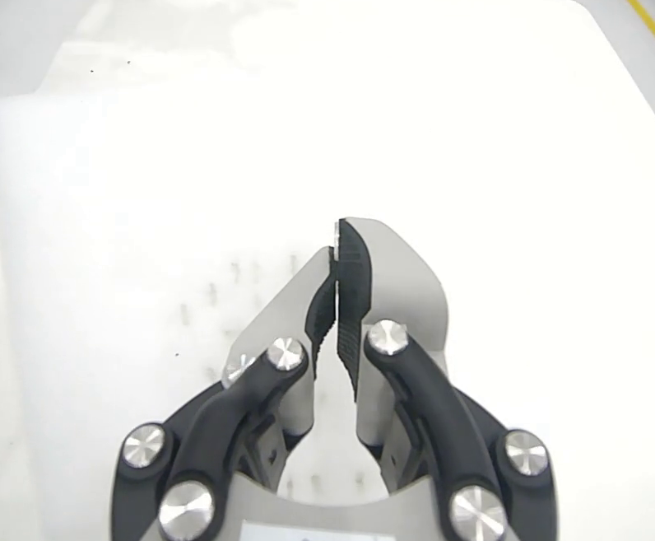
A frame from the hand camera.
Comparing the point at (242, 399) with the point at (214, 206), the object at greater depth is the point at (214, 206).
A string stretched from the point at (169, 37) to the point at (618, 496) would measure 49.4 centimeters.
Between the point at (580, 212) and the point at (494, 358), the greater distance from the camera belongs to the point at (580, 212).
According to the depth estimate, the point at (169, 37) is 35.9 centimeters from the camera.
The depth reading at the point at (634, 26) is 192.4 centimeters.
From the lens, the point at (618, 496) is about 21.8 centimeters away.
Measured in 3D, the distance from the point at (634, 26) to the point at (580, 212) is 250.8 centimeters.
